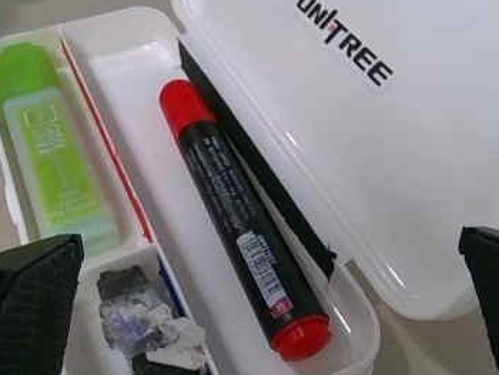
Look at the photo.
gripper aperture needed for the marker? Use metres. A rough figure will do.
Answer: 0.02
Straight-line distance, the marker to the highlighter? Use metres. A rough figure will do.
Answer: 0.08
